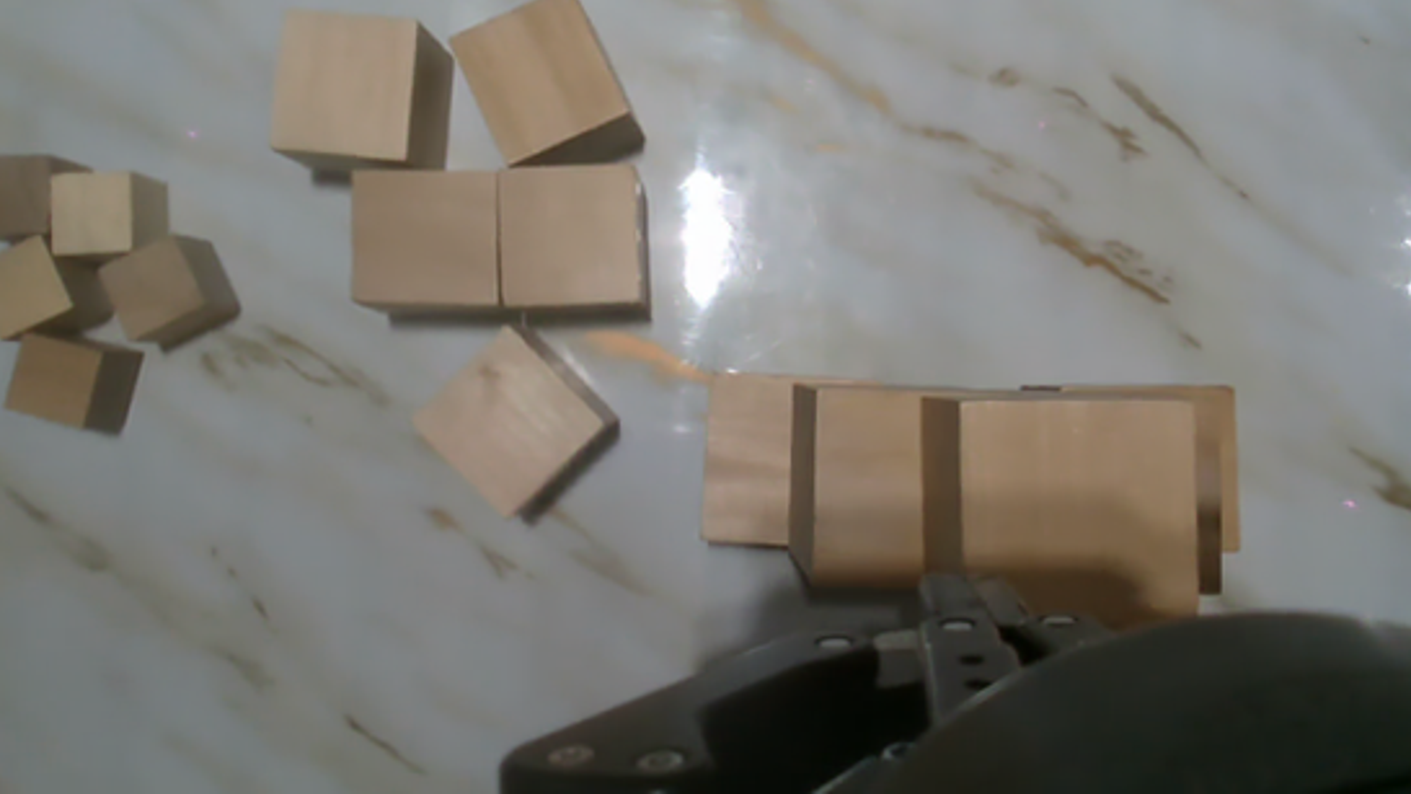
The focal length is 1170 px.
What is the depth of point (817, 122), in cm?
46.6
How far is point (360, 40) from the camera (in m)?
0.414
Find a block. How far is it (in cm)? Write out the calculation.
Position in the image: (533, 60)
Edges: (510, 12), (581, 162)
Size in pixels = √((581 − 510)² + (162 − 12)²) = 166 px
Physical size ≈ 5.8 cm
Depth = focal length × physical size ÷ size in pixels = 1170 × 5.8 ÷ 166 = 40.9 cm
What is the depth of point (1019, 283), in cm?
46.6
